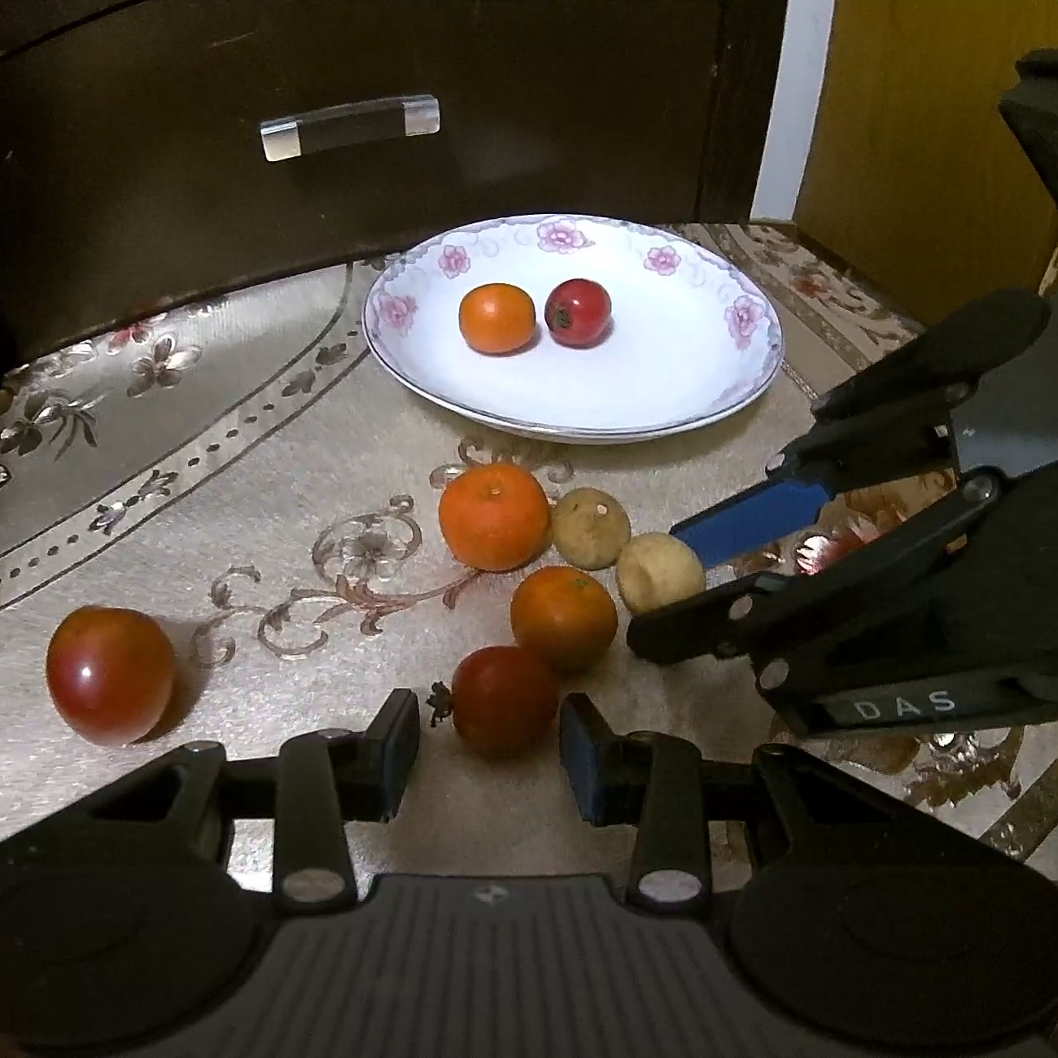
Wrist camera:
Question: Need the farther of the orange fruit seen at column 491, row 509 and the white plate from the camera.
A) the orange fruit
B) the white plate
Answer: B) the white plate

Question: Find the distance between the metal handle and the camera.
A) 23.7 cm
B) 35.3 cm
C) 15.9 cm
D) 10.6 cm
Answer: A) 23.7 cm

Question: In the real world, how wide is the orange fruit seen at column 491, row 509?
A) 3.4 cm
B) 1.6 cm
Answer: A) 3.4 cm

